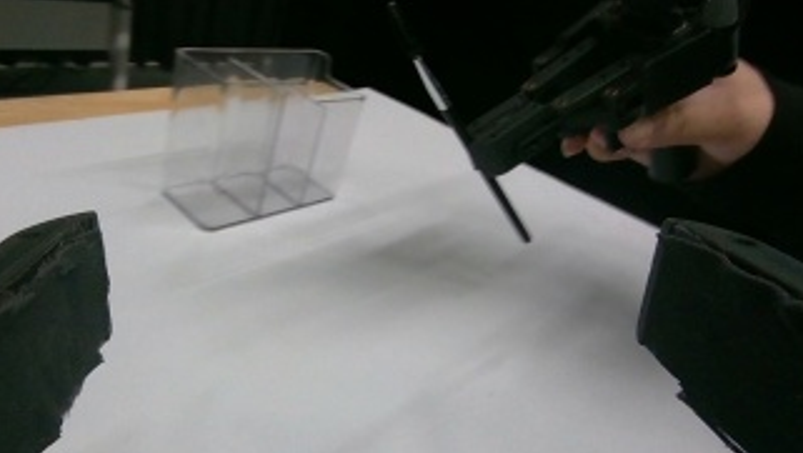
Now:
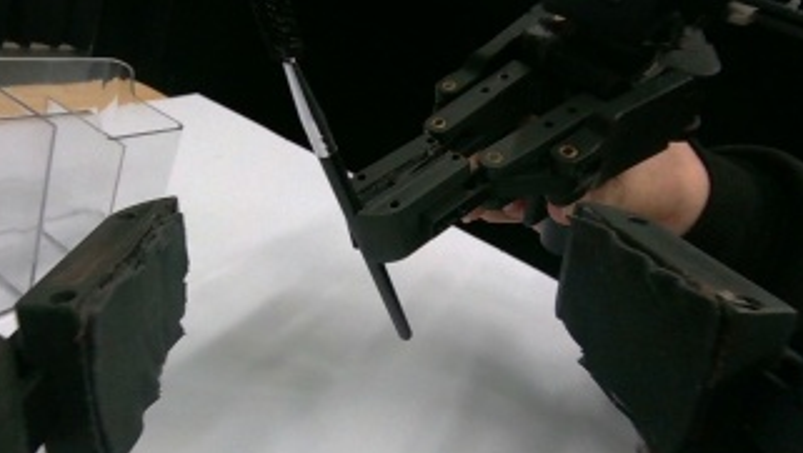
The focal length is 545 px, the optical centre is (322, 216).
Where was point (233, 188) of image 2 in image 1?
[396, 154]
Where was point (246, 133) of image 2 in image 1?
[407, 113]
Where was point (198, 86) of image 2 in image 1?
[370, 81]
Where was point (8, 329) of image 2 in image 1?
[244, 229]
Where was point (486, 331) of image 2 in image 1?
[620, 273]
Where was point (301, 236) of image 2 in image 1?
[452, 190]
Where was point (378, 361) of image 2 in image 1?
[513, 280]
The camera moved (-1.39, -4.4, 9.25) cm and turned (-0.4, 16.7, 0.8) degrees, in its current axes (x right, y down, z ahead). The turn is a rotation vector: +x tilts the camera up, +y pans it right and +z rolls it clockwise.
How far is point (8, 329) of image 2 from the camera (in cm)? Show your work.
Same point in image 1: (244, 229)
Lens distortion: small
Corrected for the turn = (244, 229) rotated by (0.4, -16.7, -0.8) degrees = (70, 229)
Disparity in y = 229 − 329 = -100 px
Pixels from centre = 229 − 216 = 13 px
Depth = (focal length × move down − pixels from centre × move ahead) / disparity = (545 × (-4.4) − 13 × 9.25) / (-100) = (-2398 − 120.25) / (-100) = -2518.25 / (-100) = 25.2 cm
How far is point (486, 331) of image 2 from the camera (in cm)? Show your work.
Same point in image 1: (620, 273)
Lens distortion: small
Corrected for the turn = (620, 273) rotated by (0.4, -16.7, -0.8) degrees = (438, 261)
Disparity in y = 261 − 331 = -70 px
Pixels from centre = 261 − 216 = 45 px
Depth = (focal length × move down − pixels from centre × move ahead) / disparity = (545 × (-4.4) − 45 × 9.25) / (-70) = (-2398 − 416.25) / (-70) = -2814.25 / (-70) = 40.2 cm
